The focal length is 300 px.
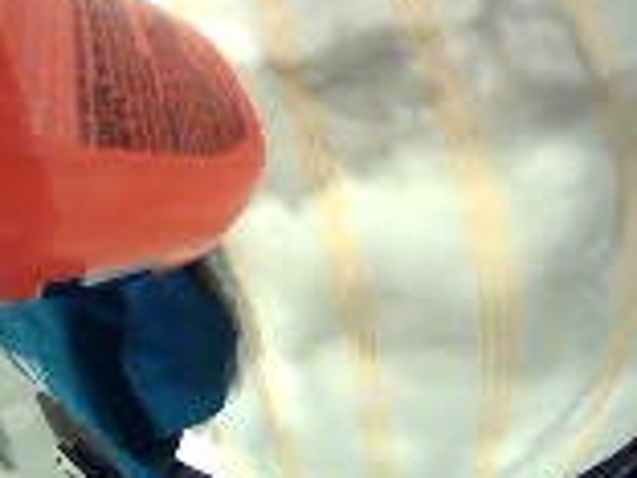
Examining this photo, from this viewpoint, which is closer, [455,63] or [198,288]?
[455,63]

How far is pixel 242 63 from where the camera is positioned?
143 mm

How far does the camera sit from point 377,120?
0.431ft

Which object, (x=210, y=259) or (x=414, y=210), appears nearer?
(x=414, y=210)

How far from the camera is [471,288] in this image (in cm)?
14.1

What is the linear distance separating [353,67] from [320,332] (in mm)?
134

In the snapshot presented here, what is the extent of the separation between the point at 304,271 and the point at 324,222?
29 mm

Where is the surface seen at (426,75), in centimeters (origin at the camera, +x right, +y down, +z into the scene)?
(4.9, -6.2, 11.8)

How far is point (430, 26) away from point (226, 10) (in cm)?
11.4

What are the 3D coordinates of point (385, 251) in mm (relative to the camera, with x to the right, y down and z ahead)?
(30, 6, 150)

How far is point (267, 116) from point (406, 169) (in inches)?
2.86

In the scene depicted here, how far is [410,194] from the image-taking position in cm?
13.7

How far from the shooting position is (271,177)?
0.522 feet

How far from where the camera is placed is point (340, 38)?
4.86 inches

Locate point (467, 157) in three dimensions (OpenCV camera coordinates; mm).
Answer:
(62, -27, 124)

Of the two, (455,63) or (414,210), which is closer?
(455,63)

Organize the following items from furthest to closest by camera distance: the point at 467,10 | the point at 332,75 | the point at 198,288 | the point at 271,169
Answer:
the point at 198,288
the point at 271,169
the point at 332,75
the point at 467,10

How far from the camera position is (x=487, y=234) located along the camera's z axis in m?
0.13

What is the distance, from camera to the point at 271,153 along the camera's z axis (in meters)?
0.15

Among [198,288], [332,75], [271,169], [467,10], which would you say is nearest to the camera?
[467,10]

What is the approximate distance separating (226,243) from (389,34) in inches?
5.54

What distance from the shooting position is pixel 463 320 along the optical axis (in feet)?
0.48

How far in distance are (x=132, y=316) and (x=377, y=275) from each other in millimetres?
147
